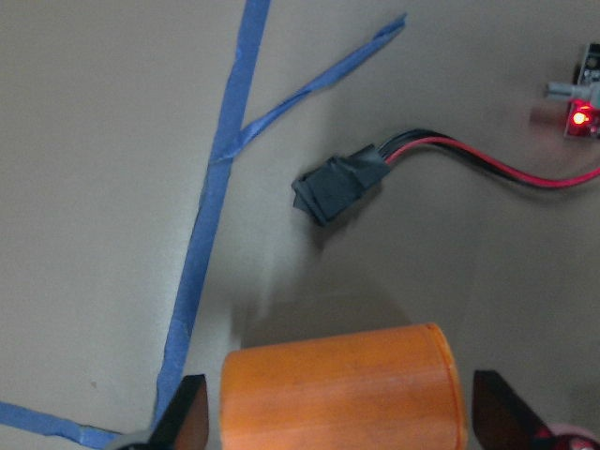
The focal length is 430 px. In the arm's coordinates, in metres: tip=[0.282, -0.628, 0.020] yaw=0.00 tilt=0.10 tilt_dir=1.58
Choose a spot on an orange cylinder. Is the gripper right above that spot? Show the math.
Orange cylinder: at (342, 384)
Where the gripper would land: (336, 382)
Error right in the image: about 0.002 m
Error up in the image: about 0.005 m
Image right, in the arm's axes = (cos(yaw), sin(yaw)) = (cos(0.00), sin(0.00)) = (1.000, 0.000)
Image up, in the arm's axes = (-sin(yaw), cos(yaw)) = (0.000, 1.000)
Move = error right * image right + error up * image up = 0.002 * (1.000, 0.000) + 0.005 * (0.000, 1.000) = (0.002, 0.005) m
Goal = tip + move = (0.282, -0.628) + (0.002, 0.005) = (0.284, -0.623) m
Distance to move = sqrt(0.002^2 + 0.005^2) = 0.005 m
Lined up (within 0.02 m)? 0.005 < 0.02, so yes
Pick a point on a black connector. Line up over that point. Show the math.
Black connector: at (337, 187)
Where the gripper would land: (336, 382)
Error right in the image: about 0.003 m
Error up in the image: about 0.073 m
Image right, in the arm's axes = (cos(yaw), sin(yaw)) = (cos(0.00), sin(0.00)) = (1.000, 0.000)
Image up, in the arm's axes = (-sin(yaw), cos(yaw)) = (0.000, 1.000)
Move = error right * image right + error up * image up = 0.003 * (1.000, 0.000) + 0.073 * (0.000, 1.000) = (0.003, 0.073) m
Goal = tip + move = (0.282, -0.628) + (0.003, 0.073) = (0.285, -0.555) m
Distance to move = sqrt(0.003^2 + 0.073^2) = 0.073 m
Lined up before moving (within 0.02 m)? 0.073 >= 0.02, so no
